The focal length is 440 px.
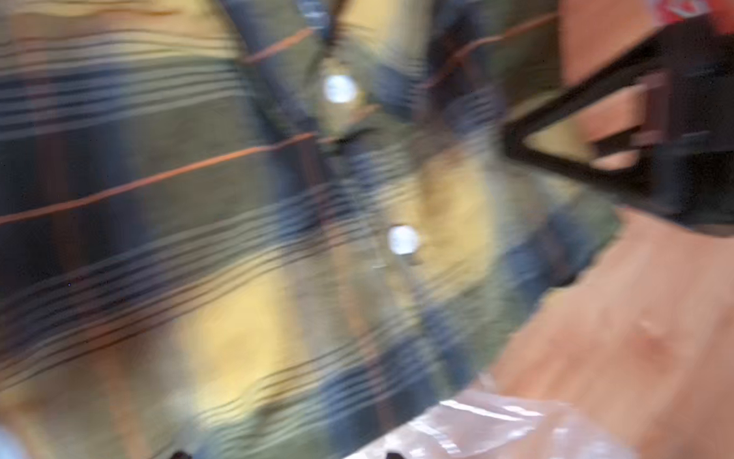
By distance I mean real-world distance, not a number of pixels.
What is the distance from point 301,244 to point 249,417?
6.7 centimetres

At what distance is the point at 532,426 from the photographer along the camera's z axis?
28.8 cm

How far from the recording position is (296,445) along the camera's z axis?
174 mm

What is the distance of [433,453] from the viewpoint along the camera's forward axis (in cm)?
24.9

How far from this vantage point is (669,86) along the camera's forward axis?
201mm

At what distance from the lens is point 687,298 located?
14.97 inches

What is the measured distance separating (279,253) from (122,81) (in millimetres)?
83

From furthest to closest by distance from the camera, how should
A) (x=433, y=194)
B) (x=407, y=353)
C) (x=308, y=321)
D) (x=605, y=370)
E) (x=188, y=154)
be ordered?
(x=605, y=370)
(x=433, y=194)
(x=407, y=353)
(x=308, y=321)
(x=188, y=154)

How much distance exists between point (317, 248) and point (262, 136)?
0.050 metres

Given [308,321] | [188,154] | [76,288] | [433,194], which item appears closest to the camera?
[76,288]

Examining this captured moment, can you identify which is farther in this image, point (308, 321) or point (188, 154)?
point (308, 321)

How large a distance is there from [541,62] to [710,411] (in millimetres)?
280

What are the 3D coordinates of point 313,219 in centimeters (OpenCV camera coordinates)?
(-2.4, -0.4, 18.6)

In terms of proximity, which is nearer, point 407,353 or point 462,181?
point 407,353

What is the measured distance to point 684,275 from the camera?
15.04 inches

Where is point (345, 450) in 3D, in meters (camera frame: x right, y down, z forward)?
(-0.010, 0.086, 0.184)

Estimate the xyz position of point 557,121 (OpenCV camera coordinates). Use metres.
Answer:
(0.086, -0.048, 0.229)

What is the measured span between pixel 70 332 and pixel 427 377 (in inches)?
5.78

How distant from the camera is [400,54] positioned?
23.7cm

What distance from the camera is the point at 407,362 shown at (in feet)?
0.657

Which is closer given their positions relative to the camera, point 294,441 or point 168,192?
point 168,192

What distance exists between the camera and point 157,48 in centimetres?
14.9

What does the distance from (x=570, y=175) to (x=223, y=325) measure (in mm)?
169
